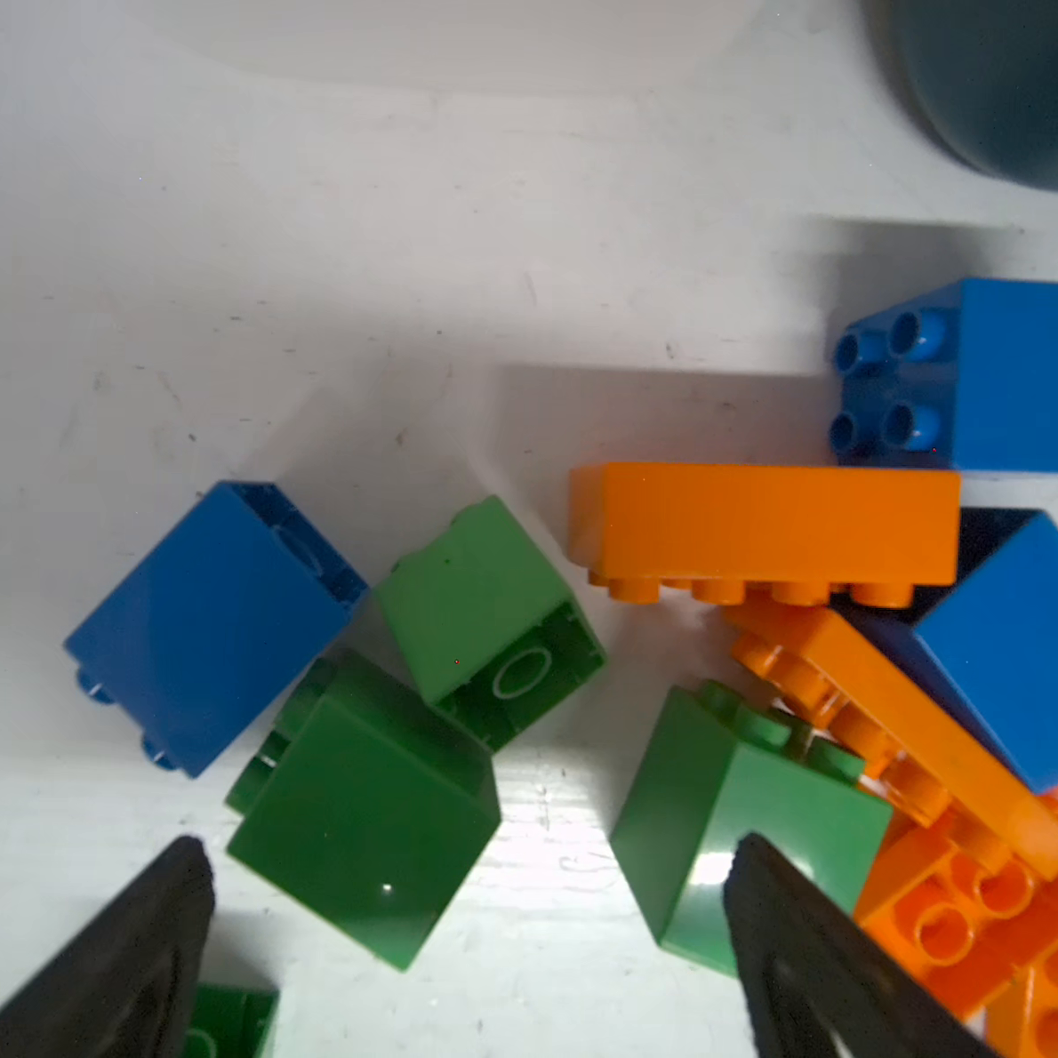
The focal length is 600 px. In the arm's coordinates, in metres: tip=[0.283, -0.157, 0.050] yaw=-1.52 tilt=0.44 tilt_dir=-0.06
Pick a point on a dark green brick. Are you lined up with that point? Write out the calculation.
Dark green brick: pixel (365, 812)
Spot straight below the gripper: (455, 829)
Gap right in the picture ~ -0.016 m
Gap up in the picture ~ 0.003 m
Picture right, in the arm's axes = (cos(yaw), sin(yaw)) = (cos(-1.52), sin(-1.52)) = (0.051, -0.999)
Picture up, in the arm's axes = (-sin(yaw), cos(yaw)) = (0.999, 0.051)
Move = gap right * picture right + gap up * picture up = -0.016 * (0.051, -0.999) + 0.003 * (0.999, 0.051) = (0.002, 0.016) m
Target = tip + move = (0.283, -0.157) + (0.002, 0.016) = (0.285, -0.141) m
Length of the move = sqrt(0.002**2 + 0.016**2) = 0.016 m
Lined up (within 0.02 m)? 0.016 < 0.02, so yes
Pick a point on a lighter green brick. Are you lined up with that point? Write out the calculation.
Lighter green brick: pixel (721, 785)
Spot straight below the gripper: (455, 829)
Gap right in the picture ~ 0.047 m
Gap up in the picture ~ 0.007 m
Picture right, in the arm's axes = (cos(yaw), sin(yaw)) = (cos(-1.52), sin(-1.52)) = (0.051, -0.999)
Picture up, in the arm's axes = (-sin(yaw), cos(yaw)) = (0.999, 0.051)
Move = gap right * picture right + gap up * picture up = 0.047 * (0.051, -0.999) + 0.007 * (0.999, 0.051) = (0.009, -0.047) m
Target = tip + move = (0.283, -0.157) + (0.009, -0.047) = (0.292, -0.204) m
Length of the move = sqrt(0.009**2 + (-0.047)**2) = 0.048 m
Lined up (within 0.02 m)? 0.048 >= 0.02, so no
